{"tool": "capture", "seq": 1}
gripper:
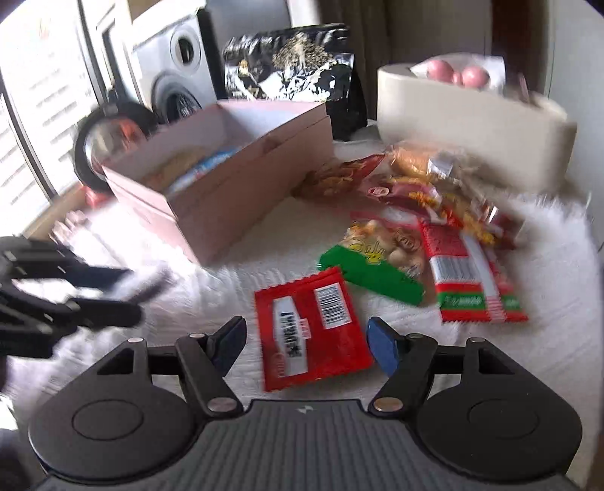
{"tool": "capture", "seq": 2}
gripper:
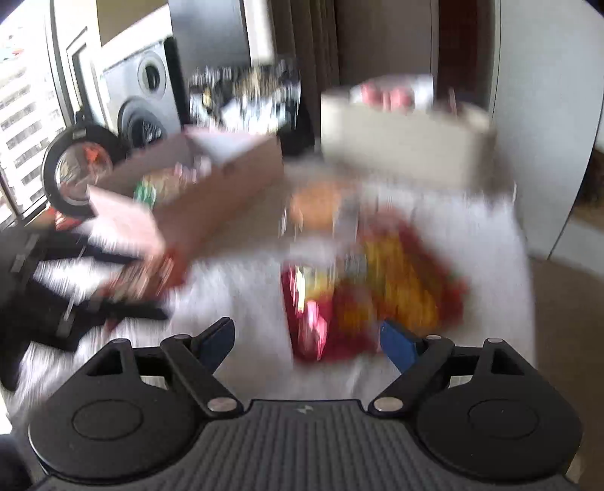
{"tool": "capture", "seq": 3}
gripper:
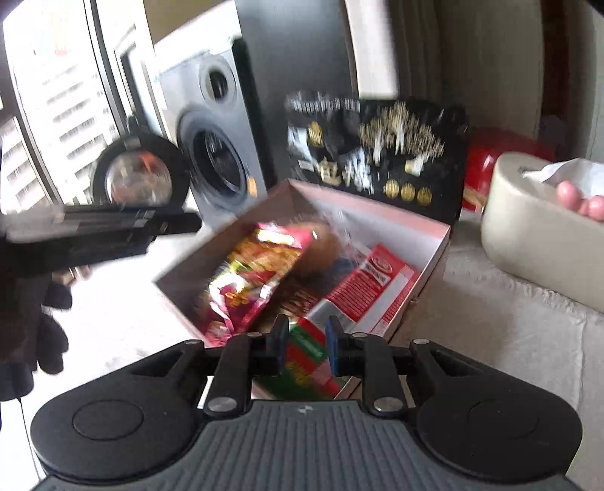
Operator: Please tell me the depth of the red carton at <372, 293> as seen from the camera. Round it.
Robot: about 9 in
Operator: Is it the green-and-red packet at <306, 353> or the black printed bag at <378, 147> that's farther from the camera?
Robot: the black printed bag
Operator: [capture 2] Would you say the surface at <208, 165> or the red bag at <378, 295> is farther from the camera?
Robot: the surface at <208, 165>
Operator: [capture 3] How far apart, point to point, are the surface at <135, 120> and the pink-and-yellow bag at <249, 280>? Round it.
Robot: about 67 in
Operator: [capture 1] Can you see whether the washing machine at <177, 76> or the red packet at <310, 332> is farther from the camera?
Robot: the washing machine
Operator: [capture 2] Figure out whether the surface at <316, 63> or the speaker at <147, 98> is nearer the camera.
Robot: the surface at <316, 63>
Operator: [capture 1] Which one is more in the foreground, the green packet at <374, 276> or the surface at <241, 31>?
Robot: the green packet at <374, 276>
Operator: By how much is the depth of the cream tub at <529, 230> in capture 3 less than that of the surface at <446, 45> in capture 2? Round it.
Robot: 22 in
